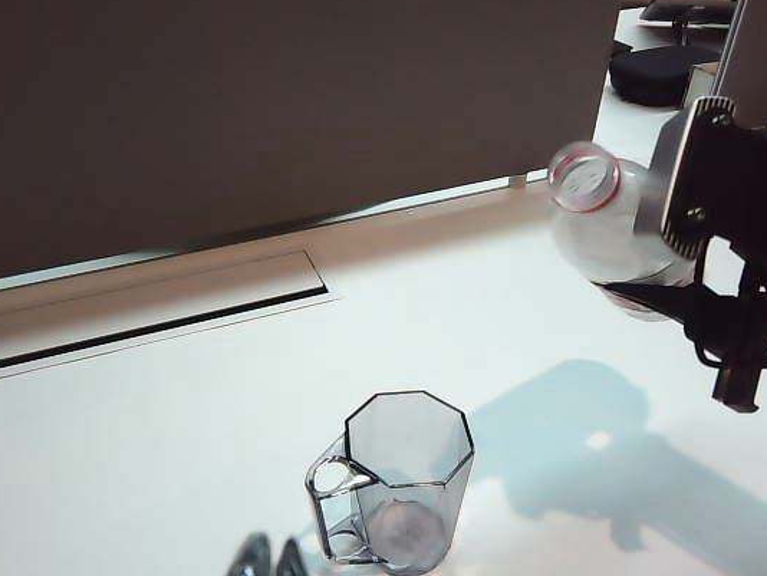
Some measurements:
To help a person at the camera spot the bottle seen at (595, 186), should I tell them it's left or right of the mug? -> Right
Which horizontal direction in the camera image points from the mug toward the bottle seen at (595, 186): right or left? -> Right
